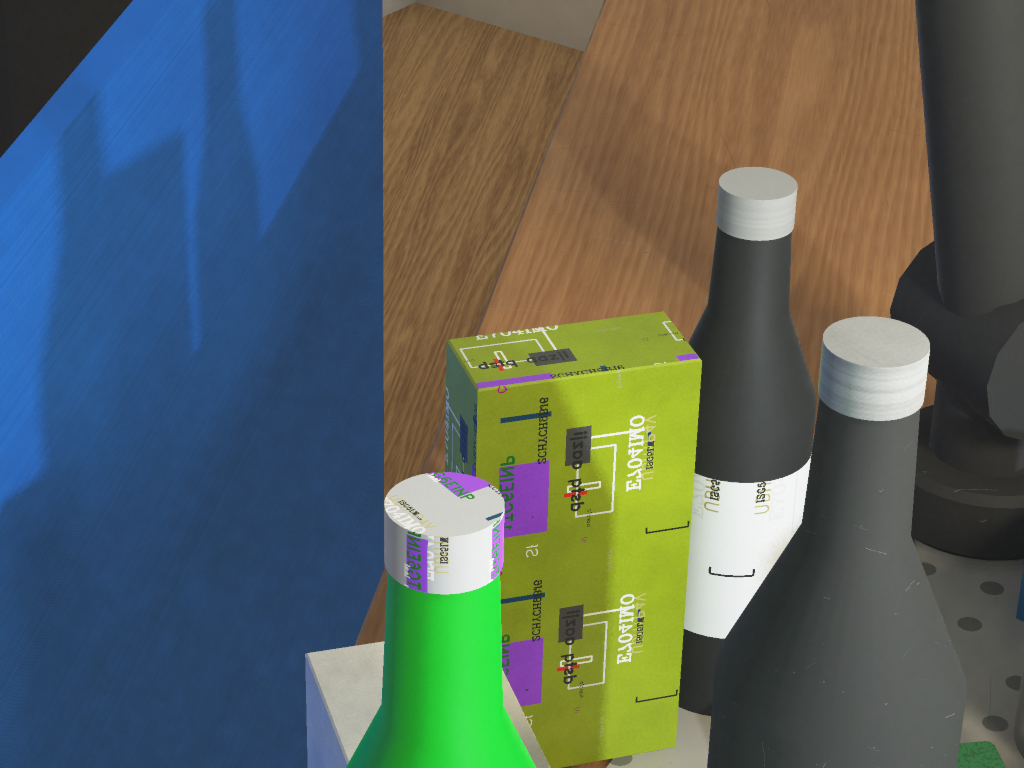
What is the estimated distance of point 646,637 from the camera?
99.5 cm

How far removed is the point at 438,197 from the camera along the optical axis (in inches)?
143.05

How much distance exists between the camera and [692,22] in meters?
1.735

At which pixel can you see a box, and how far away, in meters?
(586, 519), 0.957 meters

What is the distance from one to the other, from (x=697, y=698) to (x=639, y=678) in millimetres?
51

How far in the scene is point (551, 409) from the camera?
92.8 centimetres

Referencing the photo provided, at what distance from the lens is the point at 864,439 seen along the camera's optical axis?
0.704 m

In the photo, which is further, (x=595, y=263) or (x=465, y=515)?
(x=595, y=263)

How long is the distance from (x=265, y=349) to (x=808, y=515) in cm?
104.0

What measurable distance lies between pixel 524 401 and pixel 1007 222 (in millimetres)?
271

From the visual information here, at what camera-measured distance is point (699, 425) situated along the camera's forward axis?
3.228 feet

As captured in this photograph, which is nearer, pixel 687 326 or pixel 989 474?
pixel 989 474

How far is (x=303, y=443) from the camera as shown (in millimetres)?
1885

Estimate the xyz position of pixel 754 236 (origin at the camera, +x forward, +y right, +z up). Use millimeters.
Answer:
(953, 92, 56)

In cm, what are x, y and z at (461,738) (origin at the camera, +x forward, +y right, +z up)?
(64.3, -1.3, -9.1)

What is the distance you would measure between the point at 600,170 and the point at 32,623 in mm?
454

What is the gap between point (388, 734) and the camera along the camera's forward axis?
0.650 m

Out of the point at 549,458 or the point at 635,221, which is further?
the point at 635,221
